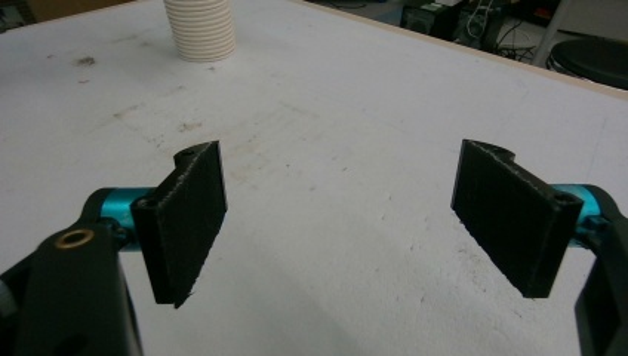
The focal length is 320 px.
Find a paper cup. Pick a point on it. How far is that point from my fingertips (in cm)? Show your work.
Where the fingertips would meet: pixel (339, 196), depth ≈ 11.2 cm
Paper cup: pixel (199, 18), depth ≈ 35.4 cm
Ahead = object depth - fingertip depth = 35.4 - 11.2 = 24.2 cm
Right of the fingertips ≈ -13.5 cm
Down from the fingertips ≈ -18.2 cm
Distance = √(ahead² + right² + down²) = √(24.2² + (-13.5)² + (-18.2)²) = 33.2 cm
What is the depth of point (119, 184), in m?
0.237
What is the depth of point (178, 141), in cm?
27.4
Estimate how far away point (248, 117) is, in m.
0.300
